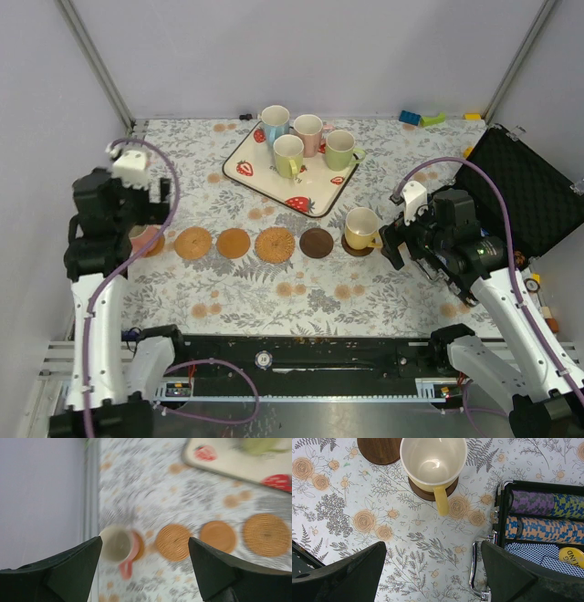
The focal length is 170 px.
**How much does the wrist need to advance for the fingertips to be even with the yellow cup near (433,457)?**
7.7 inches

